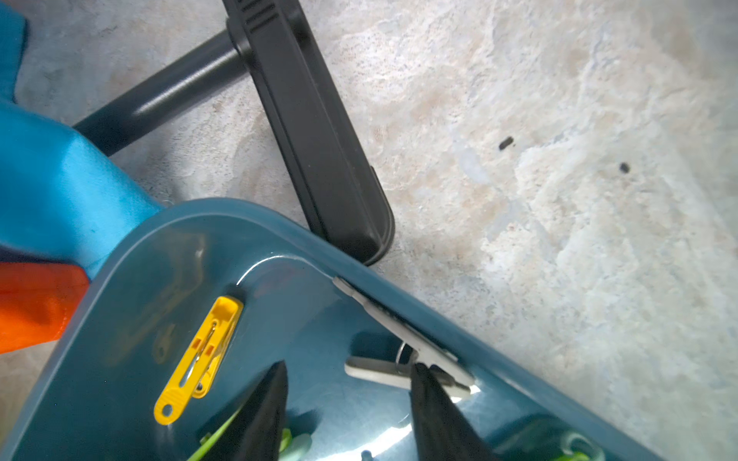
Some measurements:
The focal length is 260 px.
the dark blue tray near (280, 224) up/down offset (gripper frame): 0.053 m up.
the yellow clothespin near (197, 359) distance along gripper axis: 0.026 m.
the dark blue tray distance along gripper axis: 0.012 m.
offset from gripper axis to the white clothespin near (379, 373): 0.012 m right and 0.023 m down.
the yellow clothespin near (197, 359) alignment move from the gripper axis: 0.079 m left and 0.025 m down.
